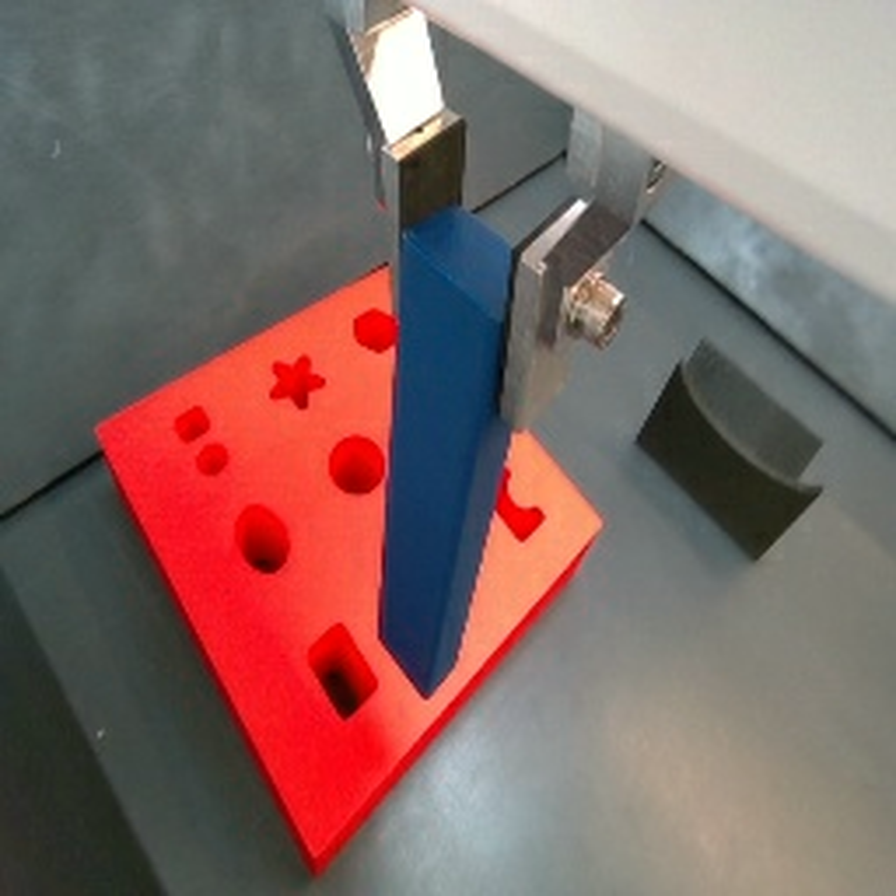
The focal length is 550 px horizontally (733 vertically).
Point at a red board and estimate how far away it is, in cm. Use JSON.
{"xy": [253, 477], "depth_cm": 33.3}
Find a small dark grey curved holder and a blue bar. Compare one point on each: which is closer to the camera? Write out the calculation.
Small dark grey curved holder: at (715, 432), depth ≈ 41.9 cm
Blue bar: at (449, 435), depth ≈ 14.9 cm
Comparison: 14.9 < 41.9
Closer: blue bar
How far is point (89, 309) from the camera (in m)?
0.358
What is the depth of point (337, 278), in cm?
48.2
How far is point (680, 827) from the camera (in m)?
0.331
